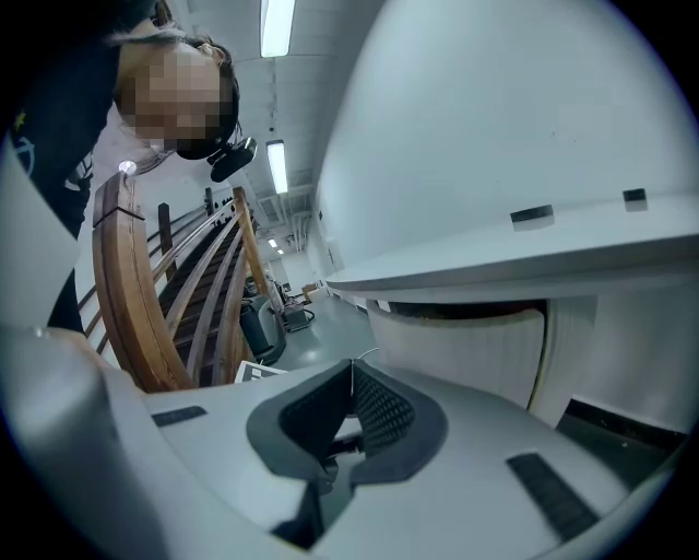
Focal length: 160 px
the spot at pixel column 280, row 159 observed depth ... 1749 mm.
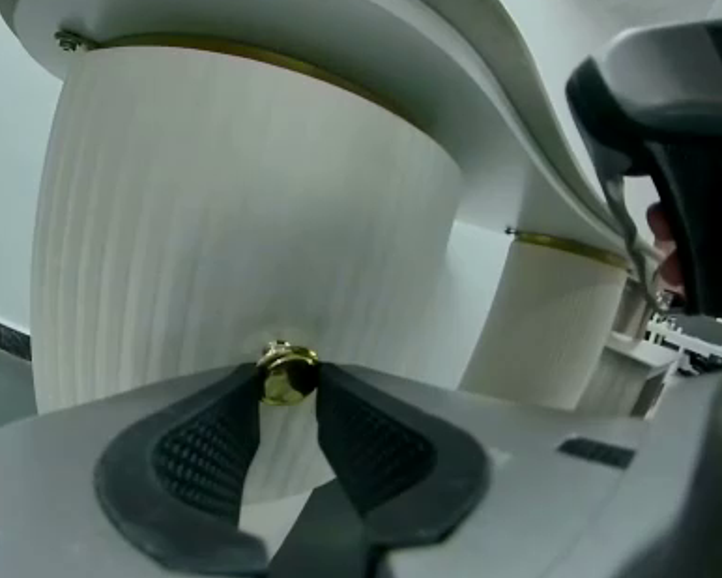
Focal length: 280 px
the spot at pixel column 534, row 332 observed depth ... 594 mm.
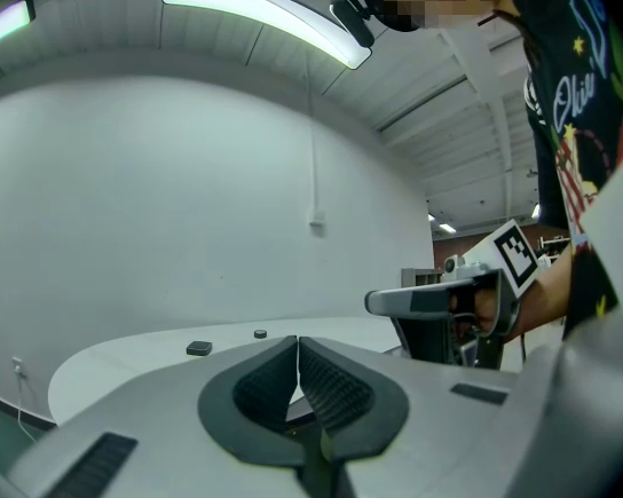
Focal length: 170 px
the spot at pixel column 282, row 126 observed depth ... 1045 mm.
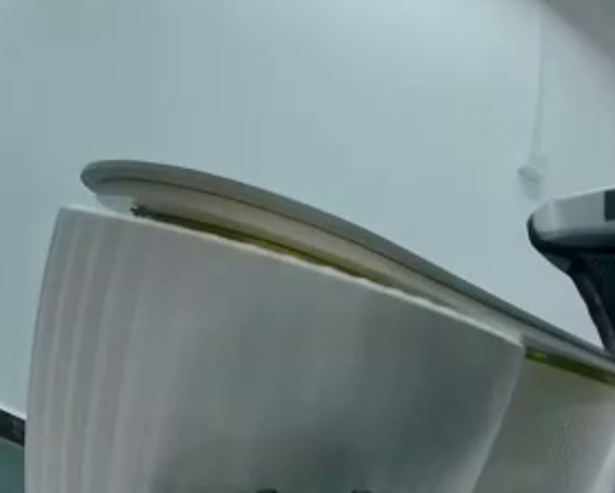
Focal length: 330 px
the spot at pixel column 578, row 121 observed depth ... 1124 mm.
